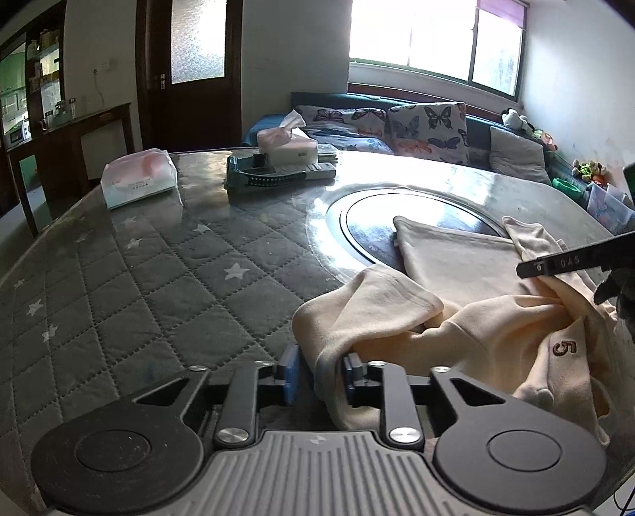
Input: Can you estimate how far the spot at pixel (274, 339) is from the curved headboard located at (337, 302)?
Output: I can't answer that: there isn't a curved headboard in the photo.
Input: Find which of the white tissue pack located at (137, 183) and the spot at pixel (175, 66) lies farther from the camera.
Output: The spot at pixel (175, 66)
Input: Locate a tissue box with one point.
Output: (287, 148)
Input: Can you tell how far the spot at pixel (268, 262) is from the camera?
Output: 28.1 cm
